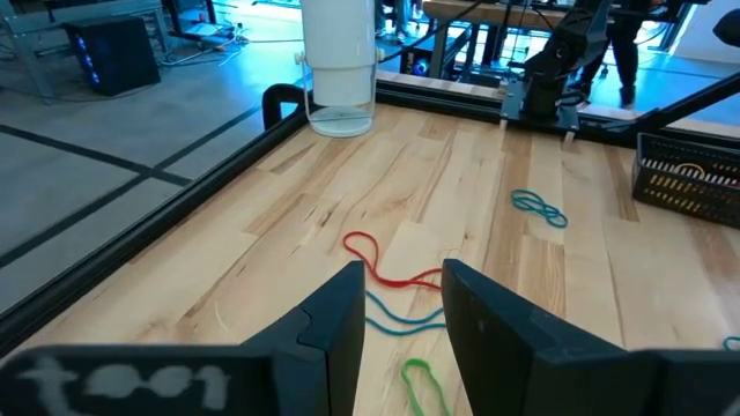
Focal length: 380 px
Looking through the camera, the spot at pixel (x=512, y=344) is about 6.5 centimeters away.
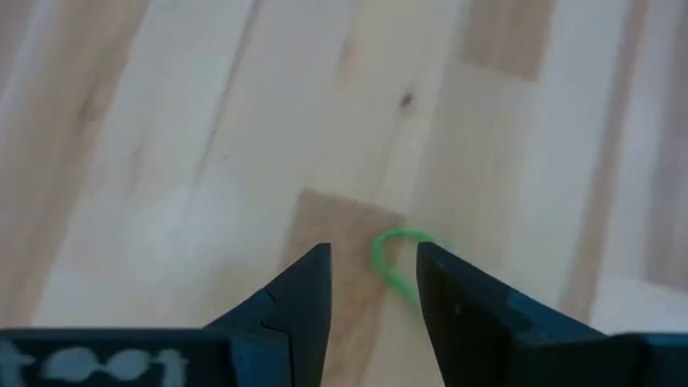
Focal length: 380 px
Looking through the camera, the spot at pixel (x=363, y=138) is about 16.3 centimeters away.
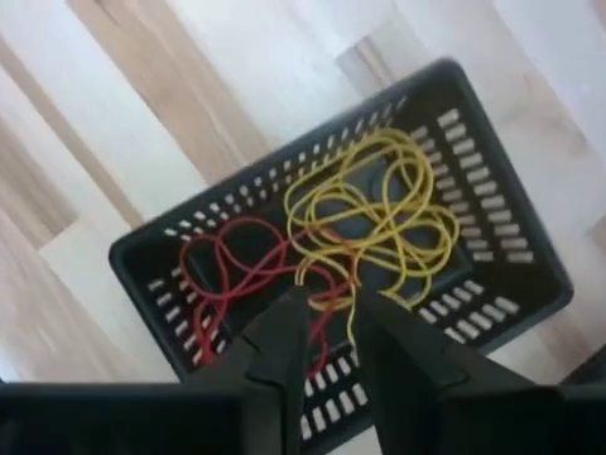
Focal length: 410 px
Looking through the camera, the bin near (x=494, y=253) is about 19.7 centimeters away.
